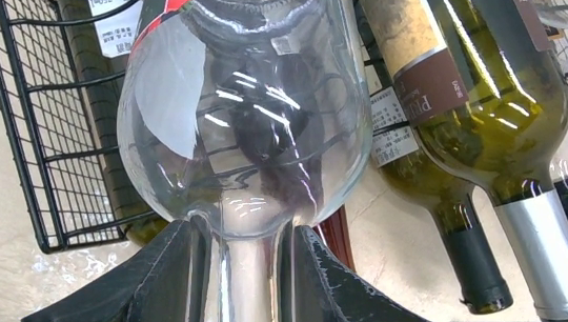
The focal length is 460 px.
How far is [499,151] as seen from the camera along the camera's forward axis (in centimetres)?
21.6

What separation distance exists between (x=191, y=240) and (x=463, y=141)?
14.7 cm

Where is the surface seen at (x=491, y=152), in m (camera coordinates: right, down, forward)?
(0.098, -0.004, 0.217)

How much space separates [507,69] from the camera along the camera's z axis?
205 mm

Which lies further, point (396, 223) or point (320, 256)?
point (396, 223)

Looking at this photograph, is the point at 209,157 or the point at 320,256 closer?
the point at 320,256

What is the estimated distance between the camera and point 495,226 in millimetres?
378

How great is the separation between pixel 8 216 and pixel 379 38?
30.4 cm

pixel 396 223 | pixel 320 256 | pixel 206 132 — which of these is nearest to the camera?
pixel 320 256

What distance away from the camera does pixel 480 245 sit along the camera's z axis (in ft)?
1.011

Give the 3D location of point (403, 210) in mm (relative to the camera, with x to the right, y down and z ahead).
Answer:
(97, 41, 373)

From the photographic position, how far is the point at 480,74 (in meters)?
0.207

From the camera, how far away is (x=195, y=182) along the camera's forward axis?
0.135 metres

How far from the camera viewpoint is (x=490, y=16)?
20.5 cm

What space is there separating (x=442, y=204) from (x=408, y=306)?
100mm

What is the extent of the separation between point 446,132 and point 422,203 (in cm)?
11.2

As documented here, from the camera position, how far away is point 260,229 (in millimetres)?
130

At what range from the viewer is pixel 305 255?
111 millimetres

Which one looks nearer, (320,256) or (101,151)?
(320,256)

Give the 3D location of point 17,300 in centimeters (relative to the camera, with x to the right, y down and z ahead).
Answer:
(-20.4, 10.7, 33.8)

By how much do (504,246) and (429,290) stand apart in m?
0.073

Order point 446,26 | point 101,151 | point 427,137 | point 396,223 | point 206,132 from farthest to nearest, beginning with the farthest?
point 396,223 → point 101,151 → point 427,137 → point 446,26 → point 206,132
